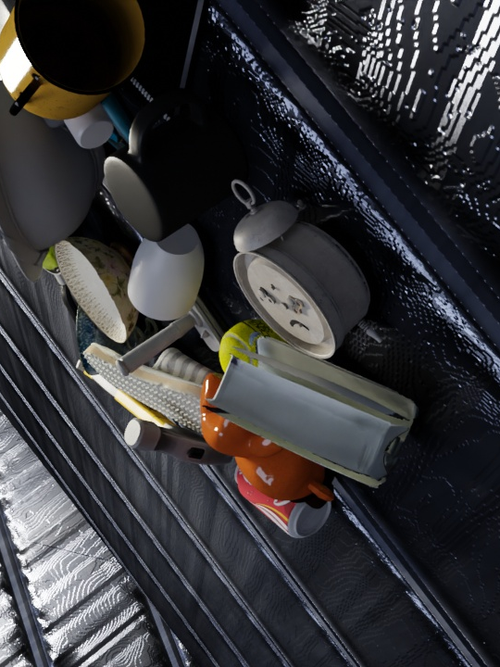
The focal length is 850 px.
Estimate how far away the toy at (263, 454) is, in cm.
85.1
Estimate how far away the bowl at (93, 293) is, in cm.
102.3
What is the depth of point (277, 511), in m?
0.92
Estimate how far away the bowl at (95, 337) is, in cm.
113.2
